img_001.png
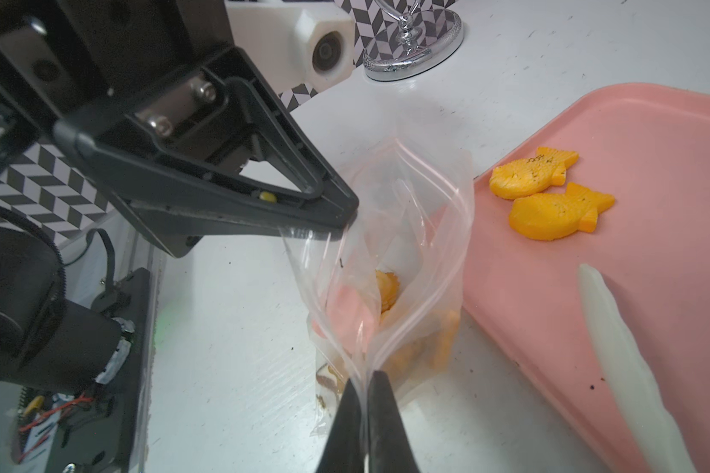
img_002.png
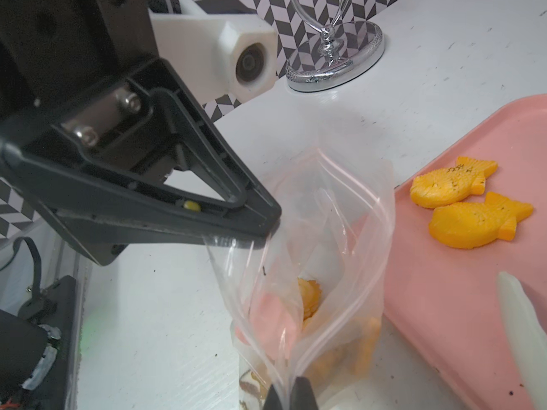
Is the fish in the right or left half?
right

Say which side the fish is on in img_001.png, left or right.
right

